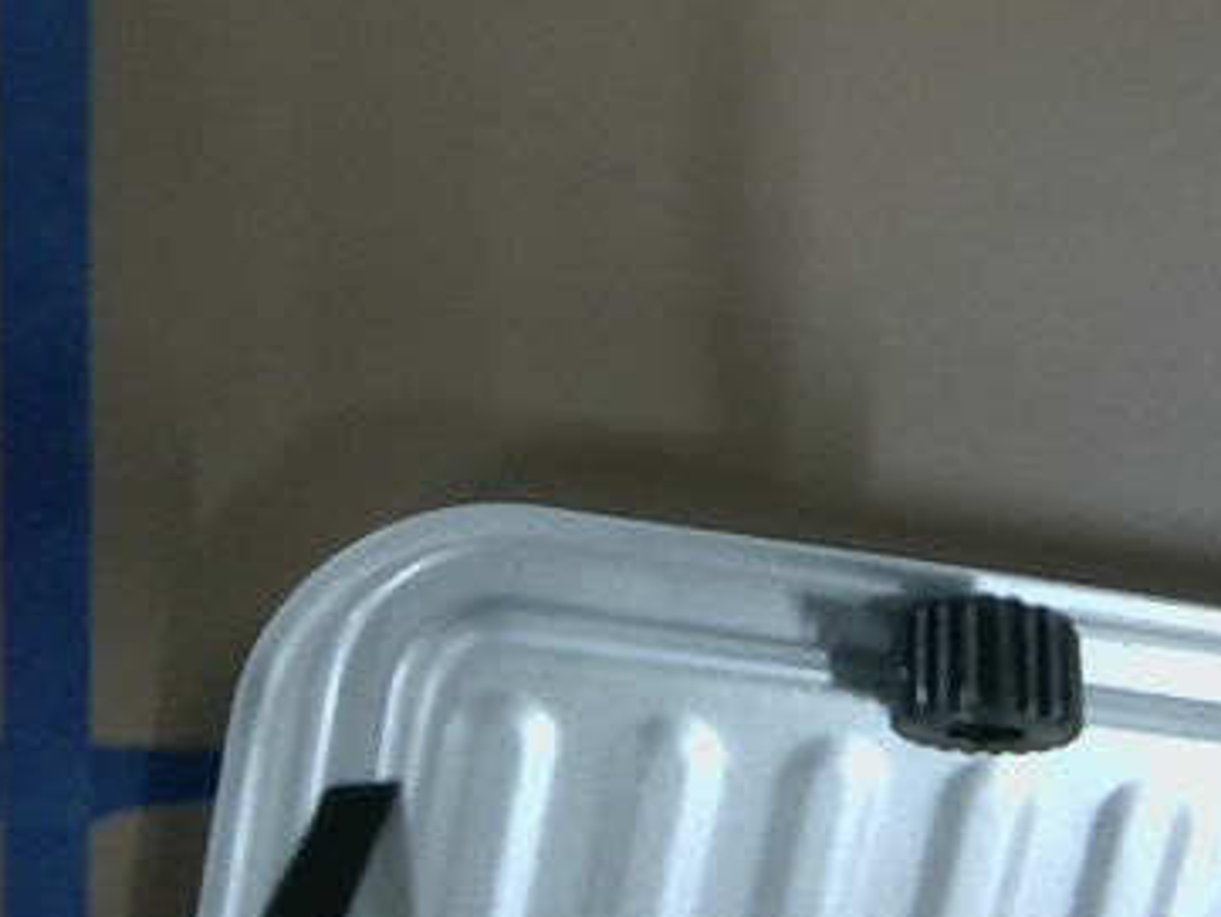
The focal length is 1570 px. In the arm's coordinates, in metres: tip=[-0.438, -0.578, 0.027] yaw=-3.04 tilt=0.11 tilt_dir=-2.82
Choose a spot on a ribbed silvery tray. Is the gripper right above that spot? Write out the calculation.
Ribbed silvery tray: pixel (684, 857)
Going straight down, the gripper lands at: (771, 728)
Offset right in the picture ≈ -0.011 m
Offset up in the picture ≈ -0.016 m
Picture right, in the arm's axes = (cos(yaw), sin(yaw)) = (cos(-3.04), sin(-3.04)) = (-0.995, -0.101)
Picture up, in the arm's axes = (-sin(yaw), cos(yaw)) = (0.101, -0.995)
Move = offset right · picture right + offset up · picture up = -0.011 · (-0.995, -0.101) + (-0.016) · (0.101, -0.995) = (0.009, 0.017) m
New position = tip + move = (-0.438, -0.578) + (0.009, 0.017) = (-0.429, -0.561) m
Length of the move = √(0.009² + 0.017²) = 0.019 m
Lined up (within 0.02 m)? 0.019 < 0.02, so yes
